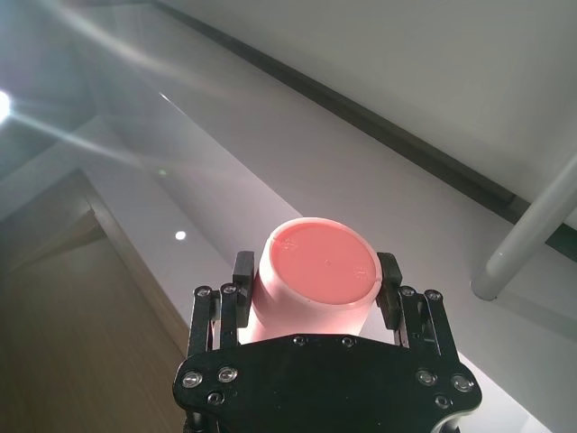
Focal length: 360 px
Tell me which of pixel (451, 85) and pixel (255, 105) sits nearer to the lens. pixel (451, 85)
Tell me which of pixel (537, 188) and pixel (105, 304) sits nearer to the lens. pixel (537, 188)
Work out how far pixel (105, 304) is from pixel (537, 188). 1.35 m
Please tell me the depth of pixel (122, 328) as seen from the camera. 1.22 m
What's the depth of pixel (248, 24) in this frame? 1.22 m
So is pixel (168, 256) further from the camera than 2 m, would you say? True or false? false
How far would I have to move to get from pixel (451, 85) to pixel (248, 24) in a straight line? 0.78 m
